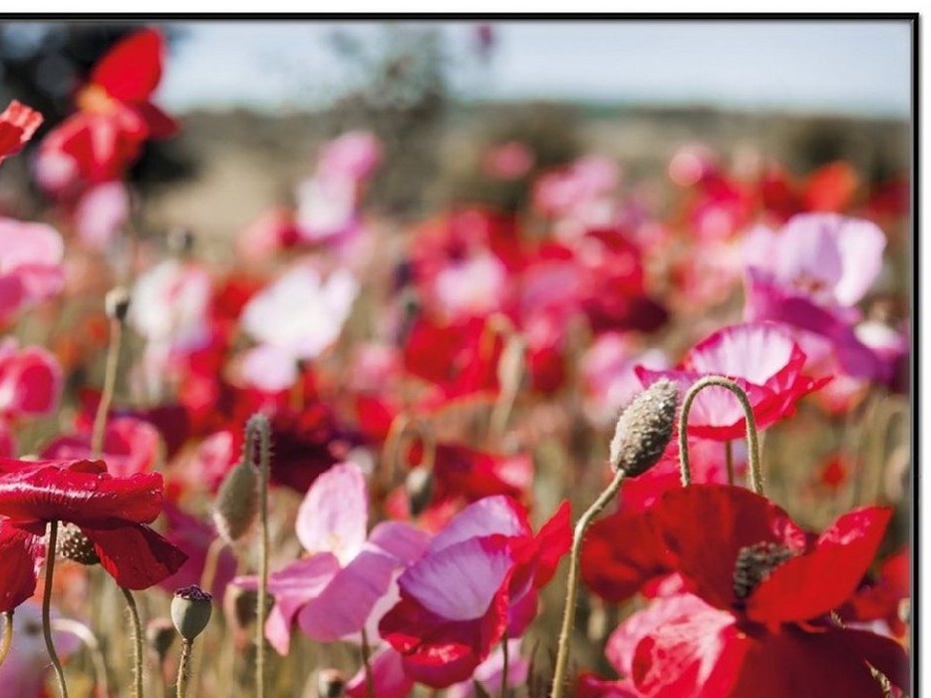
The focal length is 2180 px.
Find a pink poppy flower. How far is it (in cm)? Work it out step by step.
Location: (473, 588)
Opposite edges: (404, 666), (564, 501)
Size in pixels = √((564 − 404)² + (666 − 501)²) = 230 px
True size ≈ 5.4 cm
Depth = focal length × true size ÷ size in pixels = 2180 × 5.4 ÷ 230 = 51.2 cm
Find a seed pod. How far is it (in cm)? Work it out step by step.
Location: (644, 429)
Opposite edges: (623, 475), (668, 380)
Size in pixels = √((668 − 623)² + (475 − 380)²) = 105 px
True size ≈ 2.2 cm
Depth = focal length × true size ÷ size in pixels = 2180 × 2.2 ÷ 105 = 45.7 cm
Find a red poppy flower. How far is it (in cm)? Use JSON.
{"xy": [784, 619], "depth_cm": 44.4}
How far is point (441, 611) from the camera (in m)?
0.51
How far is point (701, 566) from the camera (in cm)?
44.8
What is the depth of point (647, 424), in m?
0.45
